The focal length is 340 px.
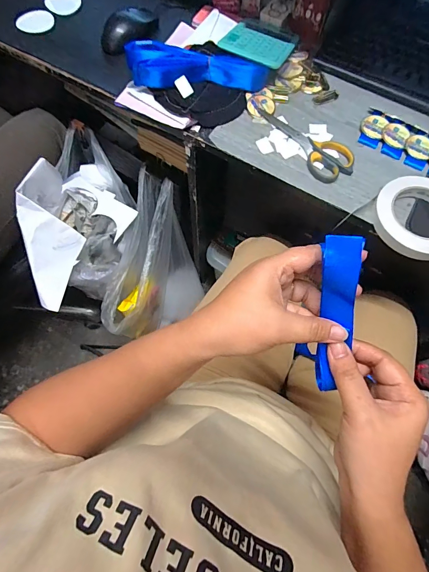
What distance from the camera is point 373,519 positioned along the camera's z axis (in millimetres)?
245

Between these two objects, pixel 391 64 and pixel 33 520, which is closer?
pixel 33 520

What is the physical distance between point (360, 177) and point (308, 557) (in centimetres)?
43.0

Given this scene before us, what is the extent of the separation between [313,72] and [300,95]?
0.159 ft

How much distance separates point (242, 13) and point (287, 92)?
7.97 inches

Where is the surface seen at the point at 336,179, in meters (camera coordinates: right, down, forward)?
(0.169, -0.148, 0.457)

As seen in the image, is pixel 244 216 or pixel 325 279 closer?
pixel 325 279

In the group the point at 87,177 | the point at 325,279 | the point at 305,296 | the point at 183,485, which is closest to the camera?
the point at 183,485

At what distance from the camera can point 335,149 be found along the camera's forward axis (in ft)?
1.53

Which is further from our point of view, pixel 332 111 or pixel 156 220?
pixel 156 220

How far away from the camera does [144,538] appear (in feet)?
0.66

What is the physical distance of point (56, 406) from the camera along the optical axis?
0.30 metres

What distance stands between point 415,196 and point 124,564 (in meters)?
0.49

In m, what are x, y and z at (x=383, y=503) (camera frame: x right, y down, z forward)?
(0.121, 0.155, 0.244)

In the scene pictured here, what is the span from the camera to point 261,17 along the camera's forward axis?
0.58 m

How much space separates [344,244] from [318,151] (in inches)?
10.80

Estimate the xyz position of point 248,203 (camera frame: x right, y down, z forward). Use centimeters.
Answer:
(7.0, -16.7, 67.0)

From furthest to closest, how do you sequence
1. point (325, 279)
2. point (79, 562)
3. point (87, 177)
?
1. point (87, 177)
2. point (325, 279)
3. point (79, 562)

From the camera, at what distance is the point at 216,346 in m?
0.26

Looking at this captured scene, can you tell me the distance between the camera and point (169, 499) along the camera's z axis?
0.22 metres

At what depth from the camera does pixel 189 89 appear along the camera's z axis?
49.4 centimetres

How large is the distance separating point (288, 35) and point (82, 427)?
669mm

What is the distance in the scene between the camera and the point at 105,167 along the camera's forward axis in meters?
0.69
